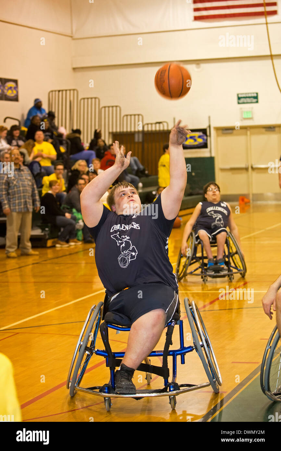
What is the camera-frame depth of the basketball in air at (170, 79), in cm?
417.2
